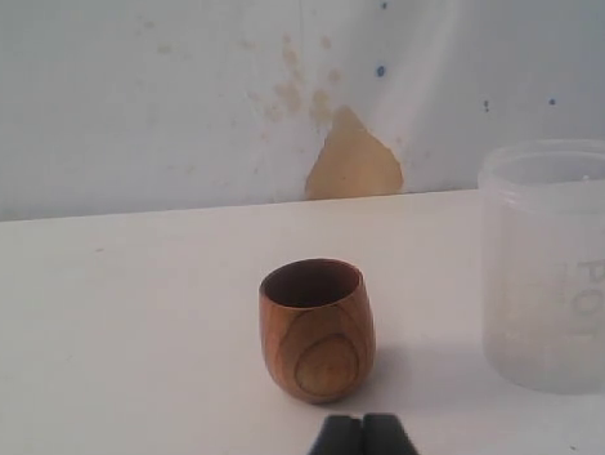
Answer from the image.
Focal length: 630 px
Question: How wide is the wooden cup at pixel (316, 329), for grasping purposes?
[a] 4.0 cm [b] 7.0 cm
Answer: b

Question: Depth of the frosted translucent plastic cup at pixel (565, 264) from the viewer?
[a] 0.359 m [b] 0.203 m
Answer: a

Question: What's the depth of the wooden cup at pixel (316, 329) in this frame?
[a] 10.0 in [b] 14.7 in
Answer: b

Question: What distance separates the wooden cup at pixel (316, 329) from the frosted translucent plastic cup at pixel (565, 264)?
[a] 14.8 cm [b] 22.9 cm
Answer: a

